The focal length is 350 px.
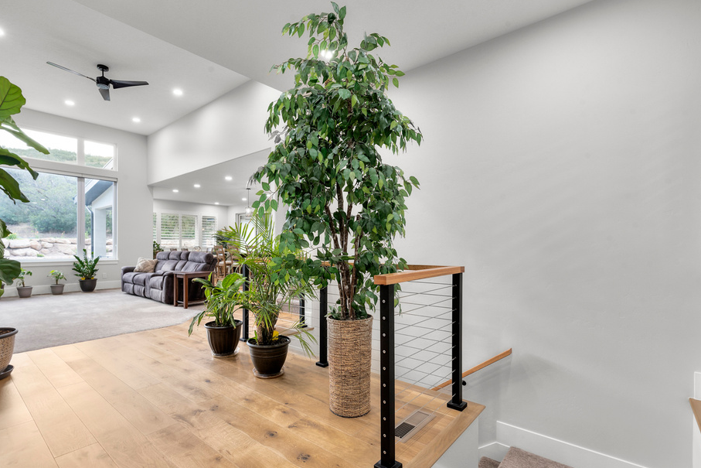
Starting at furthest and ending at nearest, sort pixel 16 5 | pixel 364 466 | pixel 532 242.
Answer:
pixel 16 5, pixel 532 242, pixel 364 466

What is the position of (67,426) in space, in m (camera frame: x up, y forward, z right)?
(-1.04, 1.79, -1.53)

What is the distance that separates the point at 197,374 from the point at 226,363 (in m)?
0.30

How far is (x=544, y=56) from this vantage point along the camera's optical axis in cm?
275

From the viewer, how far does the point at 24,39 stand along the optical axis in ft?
14.2

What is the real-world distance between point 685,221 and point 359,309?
81.2 inches

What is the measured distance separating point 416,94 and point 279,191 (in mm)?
2139

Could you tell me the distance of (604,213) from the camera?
248cm

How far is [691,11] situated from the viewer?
7.33 feet

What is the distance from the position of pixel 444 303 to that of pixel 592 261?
125 cm

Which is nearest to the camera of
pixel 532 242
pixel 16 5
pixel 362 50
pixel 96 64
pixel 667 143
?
pixel 362 50

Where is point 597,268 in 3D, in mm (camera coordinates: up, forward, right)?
(-242, 2491, 1695)

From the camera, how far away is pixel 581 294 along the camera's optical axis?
253 centimetres

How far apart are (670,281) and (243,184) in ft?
25.8

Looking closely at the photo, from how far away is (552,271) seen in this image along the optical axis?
2.66 m

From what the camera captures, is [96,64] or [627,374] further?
[96,64]

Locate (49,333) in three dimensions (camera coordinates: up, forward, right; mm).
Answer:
(-1113, 3715, -3370)

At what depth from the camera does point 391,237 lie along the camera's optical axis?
2.16 m

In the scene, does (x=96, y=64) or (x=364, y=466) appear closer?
(x=364, y=466)

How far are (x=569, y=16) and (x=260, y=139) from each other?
3.75m

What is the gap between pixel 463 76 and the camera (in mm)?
3145

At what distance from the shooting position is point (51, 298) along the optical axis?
624 centimetres
